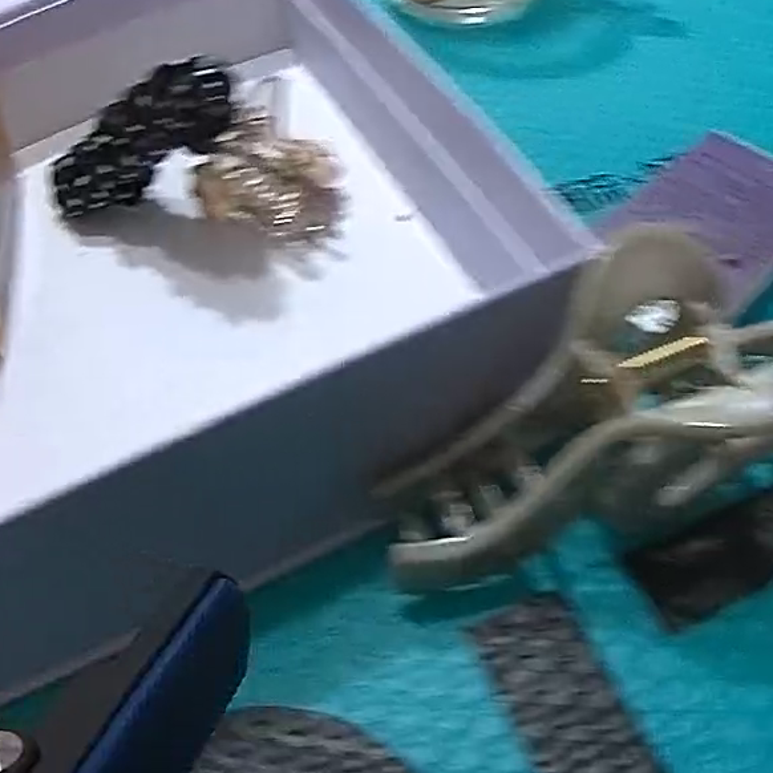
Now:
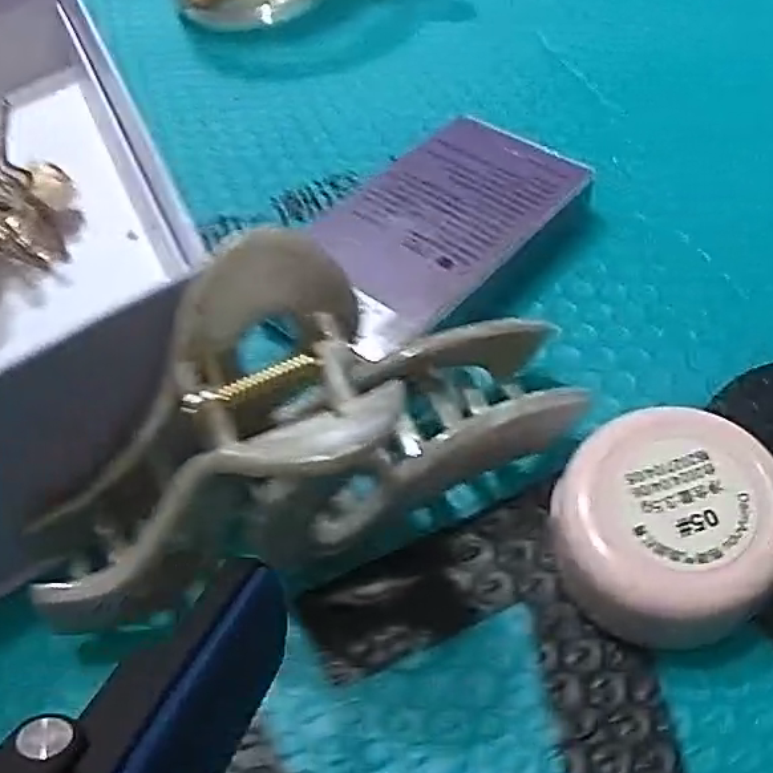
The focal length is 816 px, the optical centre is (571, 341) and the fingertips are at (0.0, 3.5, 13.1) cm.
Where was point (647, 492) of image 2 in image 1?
out of view
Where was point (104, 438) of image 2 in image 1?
[470, 406]
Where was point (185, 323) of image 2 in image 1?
[585, 303]
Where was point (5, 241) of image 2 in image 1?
[268, 213]
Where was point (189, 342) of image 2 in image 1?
[590, 320]
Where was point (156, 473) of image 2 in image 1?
[507, 441]
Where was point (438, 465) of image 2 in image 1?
[764, 439]
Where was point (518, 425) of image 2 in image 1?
out of view
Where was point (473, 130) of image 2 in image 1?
[725, 145]
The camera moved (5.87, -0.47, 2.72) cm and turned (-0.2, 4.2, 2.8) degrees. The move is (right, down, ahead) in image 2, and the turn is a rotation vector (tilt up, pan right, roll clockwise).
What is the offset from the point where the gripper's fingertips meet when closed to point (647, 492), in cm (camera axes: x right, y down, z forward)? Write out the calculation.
Same point in image 1: out of view, so can't triangulate
Estimated depth ≈ 15.8 cm
Right of the camera = (x − centre x) × depth ÷ focal length = (647 − 571) × 15.8 ÷ 816 = 1.5 cm
Down from the camera = (y − centre y) × depth ÷ focal length = (492 − 341) × 15.8 ÷ 816 = 2.9 cm
Offset = (right, down, depth) − fingertips = (1.5, 2.9, 15.8) − (0.0, 3.5, 13.1) = (1.5, -0.6, 2.7) cm
Between the fingers? no
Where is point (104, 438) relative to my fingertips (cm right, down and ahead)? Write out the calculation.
Same point in image 1: (470, 406)
Lens distortion: too large to triangulate
Estimated depth ≈ 14.4 cm
Right of the camera ≈ -9.4 cm
Down from the camera ≈ 2.0 cm
Offset = (right, down, depth) − fingertips = (-9.4, 2.0, 14.4) − (0.0, 3.5, 13.1) = (-9.4, -1.5, 1.3) cm
Between the fingers? no
